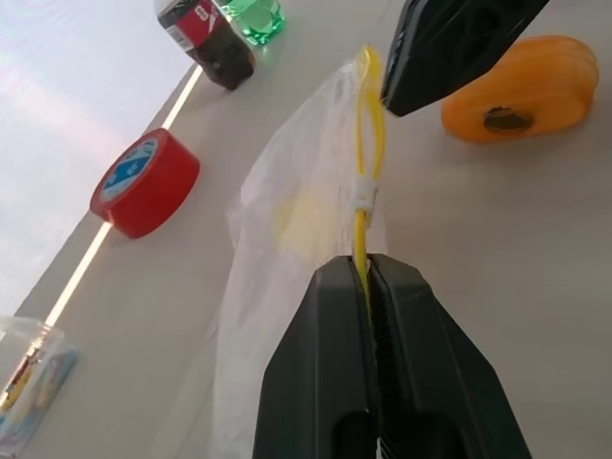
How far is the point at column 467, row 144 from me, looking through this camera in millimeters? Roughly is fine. 251 millimeters
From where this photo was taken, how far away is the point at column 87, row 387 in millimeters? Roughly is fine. 359 millimeters
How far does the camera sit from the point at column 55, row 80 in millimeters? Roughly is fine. 759 millimeters
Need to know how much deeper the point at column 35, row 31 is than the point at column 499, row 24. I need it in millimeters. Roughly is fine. 610 millimeters
